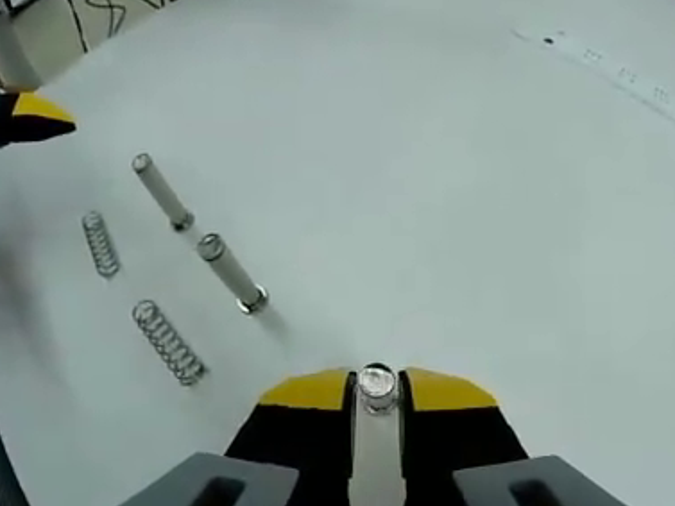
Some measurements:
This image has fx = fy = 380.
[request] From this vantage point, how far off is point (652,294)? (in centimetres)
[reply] About 16.7 cm
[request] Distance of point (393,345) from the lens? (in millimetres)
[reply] About 178 mm
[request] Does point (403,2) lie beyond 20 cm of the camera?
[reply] Yes
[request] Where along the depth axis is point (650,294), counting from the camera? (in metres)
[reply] About 0.167 m
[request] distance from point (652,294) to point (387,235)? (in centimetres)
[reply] About 16.7 cm
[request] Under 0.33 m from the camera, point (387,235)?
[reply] Yes
